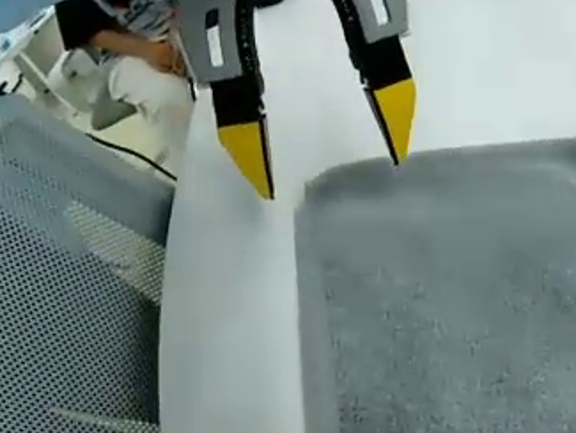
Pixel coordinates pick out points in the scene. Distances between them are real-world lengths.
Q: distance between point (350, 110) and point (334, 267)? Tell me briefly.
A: Estimated: 133 mm.
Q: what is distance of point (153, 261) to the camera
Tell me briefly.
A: Roughly 272 mm from the viewpoint.
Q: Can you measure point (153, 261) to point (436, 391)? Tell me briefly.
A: Best guess: 216 mm.
